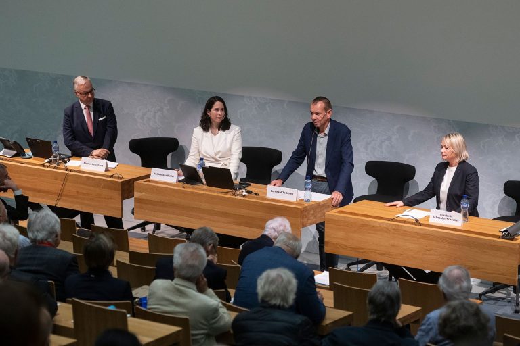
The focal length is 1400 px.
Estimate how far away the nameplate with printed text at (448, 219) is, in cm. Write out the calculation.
Edges: (429, 216), (462, 219)
Actual size ≈ 25.2 cm
Size in the image = √((462 − 429)² + (219 − 216)²) = 33 px
Depth = focal length × actual size ÷ size in the image = 1400 × 25.2 ÷ 33 = 1069.1 cm
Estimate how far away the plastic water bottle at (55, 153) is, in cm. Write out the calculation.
Edges: (55, 139), (55, 164)
Actual size ≈ 24.8 cm
Size in the image = 164 − 139 = 25 px
Depth = focal length × actual size ÷ size in the image = 1400 × 24.8 ÷ 25 = 1388.8 cm
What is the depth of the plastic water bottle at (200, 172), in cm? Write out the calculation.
Edges: (202, 157), (203, 183)
Actual size ≈ 24.7 cm
Size in the image = √((203 − 202)² + (183 − 157)²) = 26 px
Depth = focal length × actual size ÷ size in the image = 1400 × 24.7 ÷ 26 = 1330.0 cm
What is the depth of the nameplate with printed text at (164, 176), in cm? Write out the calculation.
Edges: (150, 173), (178, 177)
Actual size ≈ 25.7 cm
Size in the image = √((178 − 150)² + (177 − 173)²) = 28 px
Depth = focal length × actual size ÷ size in the image = 1400 × 25.7 ÷ 28 = 1285.0 cm
